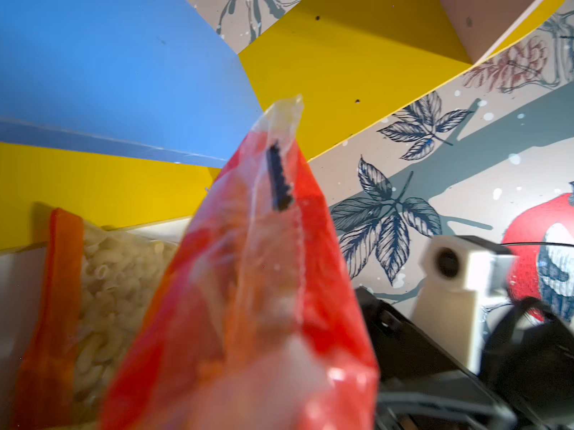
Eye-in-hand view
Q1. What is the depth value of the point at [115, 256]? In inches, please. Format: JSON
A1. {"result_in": 7.4}

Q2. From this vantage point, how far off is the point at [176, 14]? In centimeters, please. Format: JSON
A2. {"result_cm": 22.2}

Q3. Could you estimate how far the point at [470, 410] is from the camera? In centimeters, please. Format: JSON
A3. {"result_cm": 14.1}

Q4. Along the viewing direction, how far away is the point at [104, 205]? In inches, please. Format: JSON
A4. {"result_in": 8.7}

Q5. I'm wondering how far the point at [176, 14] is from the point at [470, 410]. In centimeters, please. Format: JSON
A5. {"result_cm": 35.6}

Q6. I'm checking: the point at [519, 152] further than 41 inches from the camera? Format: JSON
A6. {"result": false}

